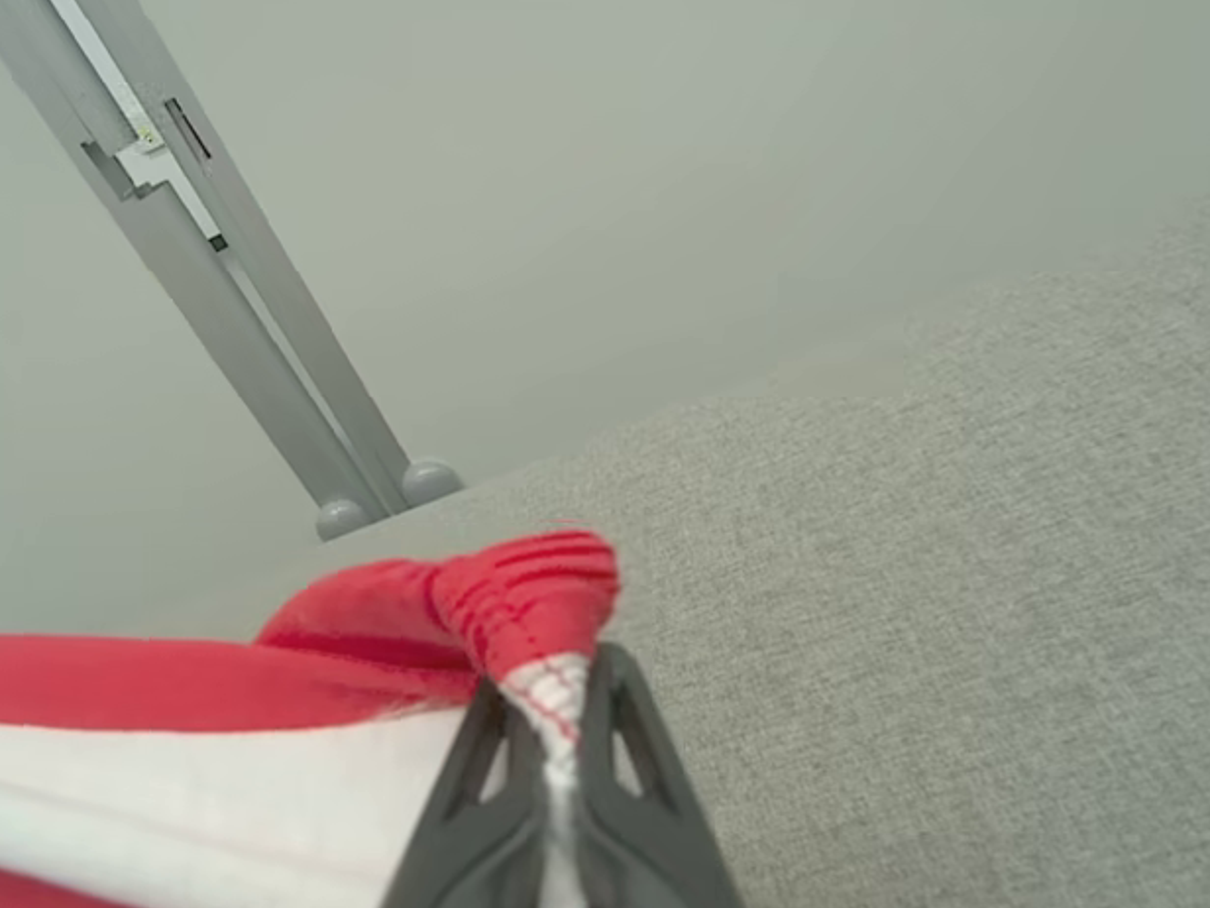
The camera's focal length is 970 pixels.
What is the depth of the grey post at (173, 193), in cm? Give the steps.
Physical size ≈ 8.1 cm
Endpoints: (120, 229), (231, 155)
Size in pixels = √((231 - 120)² + (229 - 155)²) = 133 px
Distance = focal length · physical size / size in pixels = 970 · 8.1 / 133 = 59.1 cm
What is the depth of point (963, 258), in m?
0.584
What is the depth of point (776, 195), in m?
0.561
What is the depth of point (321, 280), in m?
0.589
